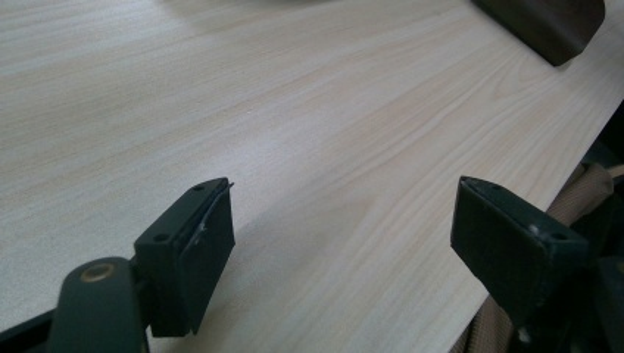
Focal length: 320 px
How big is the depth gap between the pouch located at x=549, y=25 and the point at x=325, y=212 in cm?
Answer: 10.8 cm
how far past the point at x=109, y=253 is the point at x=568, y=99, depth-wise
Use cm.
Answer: 14.3 cm
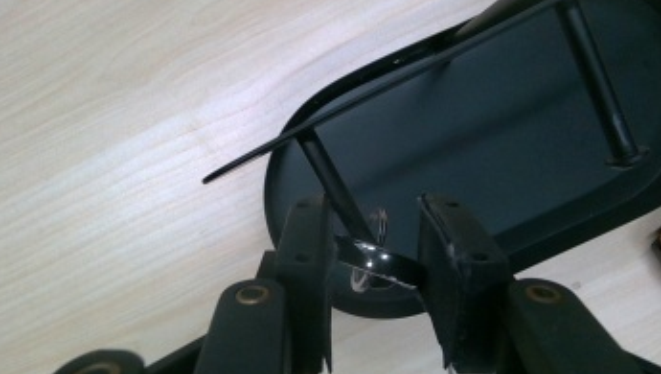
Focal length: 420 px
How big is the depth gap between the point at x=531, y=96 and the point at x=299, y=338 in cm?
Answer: 19.6 cm
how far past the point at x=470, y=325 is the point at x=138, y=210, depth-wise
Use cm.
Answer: 20.0 cm
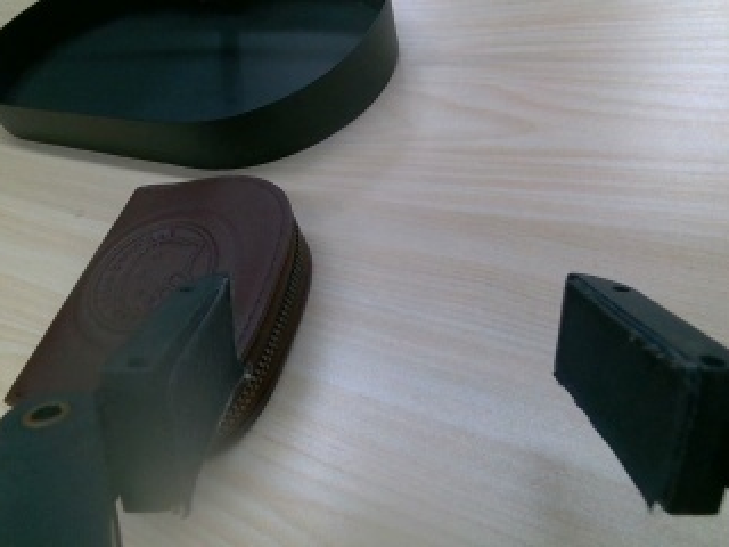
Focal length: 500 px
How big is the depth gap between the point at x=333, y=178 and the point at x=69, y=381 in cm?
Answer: 6.8 cm
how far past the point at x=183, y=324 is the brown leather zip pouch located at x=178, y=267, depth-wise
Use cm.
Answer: 9.3 cm
